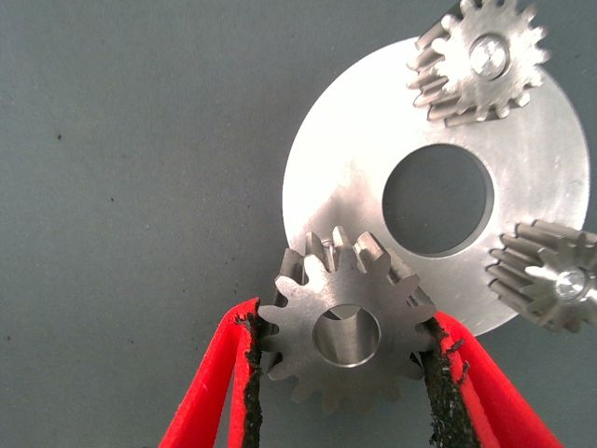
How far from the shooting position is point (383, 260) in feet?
0.266

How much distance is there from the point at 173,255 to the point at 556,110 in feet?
0.605

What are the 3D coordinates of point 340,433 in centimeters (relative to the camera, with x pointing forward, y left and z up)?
(19.6, -1.9, -11.1)

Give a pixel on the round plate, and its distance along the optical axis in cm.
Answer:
(359,186), 16.1 cm

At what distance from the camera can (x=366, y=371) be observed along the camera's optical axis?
3.37 inches

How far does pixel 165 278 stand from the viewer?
17.2cm

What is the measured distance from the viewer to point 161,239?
169mm

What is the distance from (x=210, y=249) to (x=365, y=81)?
0.333ft

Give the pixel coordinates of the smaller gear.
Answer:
[345, 332]

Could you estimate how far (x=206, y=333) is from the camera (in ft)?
0.587

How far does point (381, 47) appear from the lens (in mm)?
158

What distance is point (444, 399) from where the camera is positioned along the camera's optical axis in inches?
2.98

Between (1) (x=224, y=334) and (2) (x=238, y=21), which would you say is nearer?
(1) (x=224, y=334)

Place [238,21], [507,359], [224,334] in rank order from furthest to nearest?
[507,359] > [238,21] > [224,334]

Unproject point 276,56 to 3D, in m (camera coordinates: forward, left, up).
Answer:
(0.156, 0.012, 0.074)

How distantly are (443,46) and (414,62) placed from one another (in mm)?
24

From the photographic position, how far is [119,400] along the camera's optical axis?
184 millimetres

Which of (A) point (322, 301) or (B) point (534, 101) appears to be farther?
(B) point (534, 101)

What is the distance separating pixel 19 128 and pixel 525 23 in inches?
8.05
